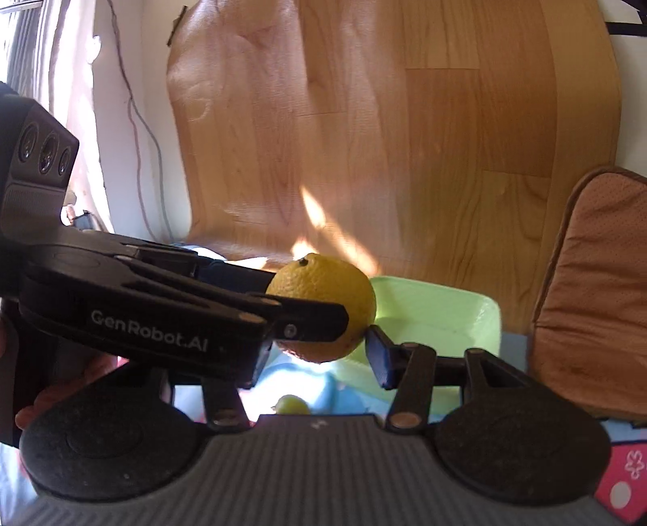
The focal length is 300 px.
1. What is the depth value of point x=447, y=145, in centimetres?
31.6 cm.
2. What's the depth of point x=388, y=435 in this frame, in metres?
0.051 m.
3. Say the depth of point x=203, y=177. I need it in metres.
0.597 m.
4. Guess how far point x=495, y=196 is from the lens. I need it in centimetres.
31.7 cm.
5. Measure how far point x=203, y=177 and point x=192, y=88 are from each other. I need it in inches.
7.7 in.
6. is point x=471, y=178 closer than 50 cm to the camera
Yep.
